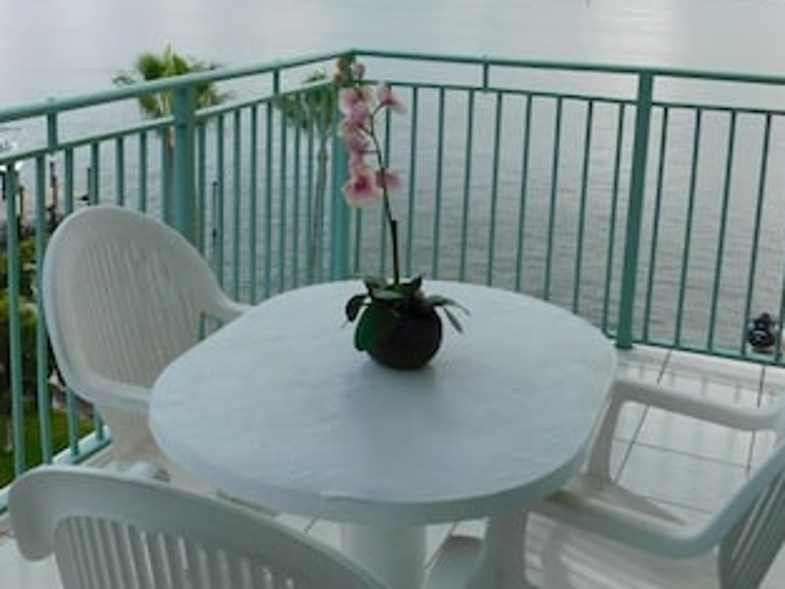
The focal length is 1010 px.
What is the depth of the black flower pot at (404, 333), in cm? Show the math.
Opposite edges: (353, 334), (444, 334)
Actual size ≈ 16.3 cm
Size in the image = 444 − 353 = 91 px
Distance = focal length × actual size ÷ size in the image = 1010 × 16.3 ÷ 91 = 180.9 cm
